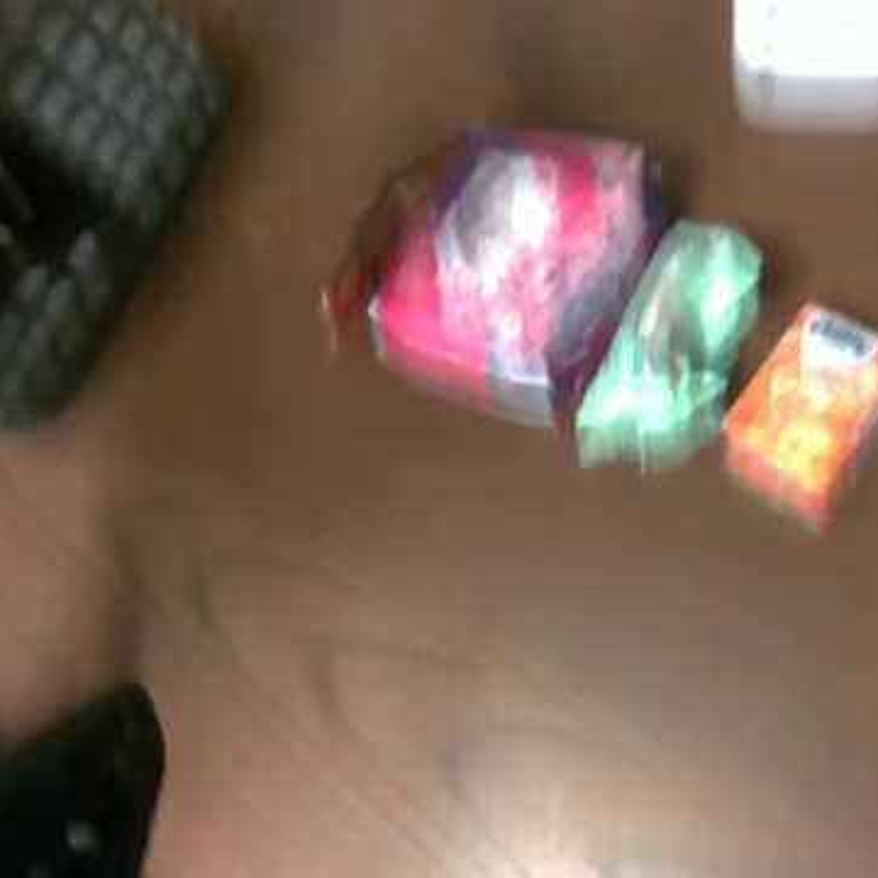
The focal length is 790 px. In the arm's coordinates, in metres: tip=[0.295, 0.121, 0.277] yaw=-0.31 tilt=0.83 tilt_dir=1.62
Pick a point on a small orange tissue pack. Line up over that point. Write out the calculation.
Small orange tissue pack: pixel (818, 410)
Spot straight below the gripper: (773, 715)
Gap right in the picture ~ 0.033 m
Gap up in the picture ~ 0.129 m
Picture right, in the arm's axes = (cos(yaw), sin(yaw)) = (cos(-0.31), sin(-0.31)) = (0.952, -0.305)
Picture up, in the arm's axes = (-sin(yaw), cos(yaw)) = (0.305, 0.952)
Move = gap right * picture right + gap up * picture up = 0.033 * (0.952, -0.305) + 0.129 * (0.305, 0.952) = (0.071, 0.113) m
New position = tip + move = (0.295, 0.121) + (0.071, 0.113) = (0.366, 0.234) m
Distance to move = sqrt(0.071**2 + 0.113**2) = 0.133 m
Already lined up (within 0.02 m)? 0.133 >= 0.02, so no
